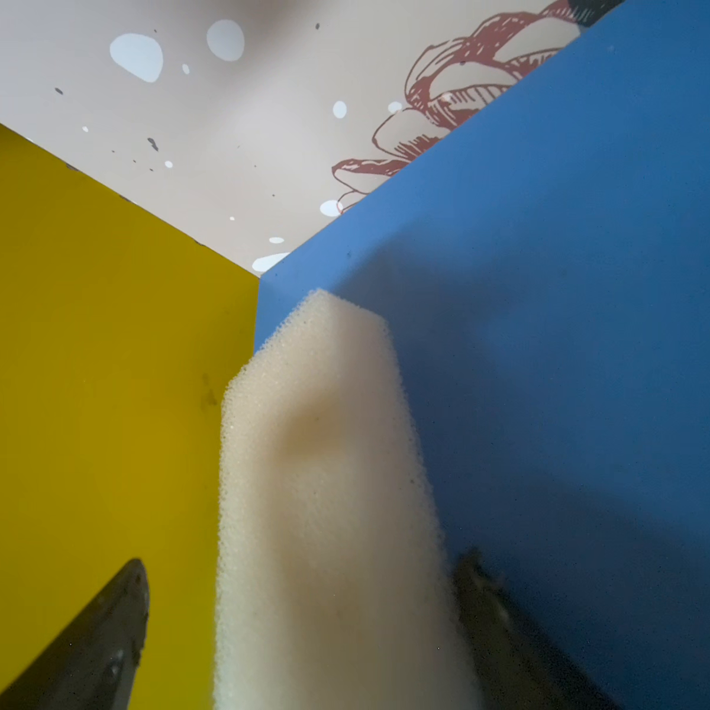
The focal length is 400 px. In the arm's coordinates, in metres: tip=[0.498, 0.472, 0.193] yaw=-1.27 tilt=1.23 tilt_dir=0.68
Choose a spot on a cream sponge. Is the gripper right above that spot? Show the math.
Cream sponge: at (323, 492)
Spot straight below the gripper: (318, 579)
Gap right in the image ≈ 0.004 m
Gap up in the image ≈ 0.019 m
Image right, in the arm's axes = (cos(yaw), sin(yaw)) = (cos(-1.27), sin(-1.27)) = (0.296, -0.955)
Image up, in the arm's axes = (-sin(yaw), cos(yaw)) = (0.955, 0.296)
Move = gap right × image right + gap up × image up = 0.004 × (0.296, -0.955) + 0.019 × (0.955, 0.296) = (0.019, 0.002) m
Target = tip + move = (0.498, 0.472) + (0.019, 0.002) = (0.517, 0.474) m
Distance to move = √(0.019² + 0.002²) = 0.019 m
Lined up (within 0.02 m)? 0.019 < 0.02, so yes
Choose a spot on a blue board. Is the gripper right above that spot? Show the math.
Blue board: at (625, 307)
Spot straight below the gripper: (318, 579)
Gap right in the image ≈ 0.078 m
Gap up in the image ≈ 0.047 m
Image right, in the arm's axes = (cos(yaw), sin(yaw)) = (cos(-1.27), sin(-1.27)) = (0.296, -0.955)
Image up, in the arm's axes = (-sin(yaw), cos(yaw)) = (0.955, 0.296)
Move = gap right × image right + gap up × image up = 0.078 × (0.296, -0.955) + 0.047 × (0.955, 0.296) = (0.068, -0.061) m
Target = tip + move = (0.498, 0.472) + (0.068, -0.061) = (0.566, 0.411) m
Distance to move = √(0.068² + (-0.061)²) = 0.091 m
Lined up (within 0.02 m)? 0.091 ≥ 0.02, so no
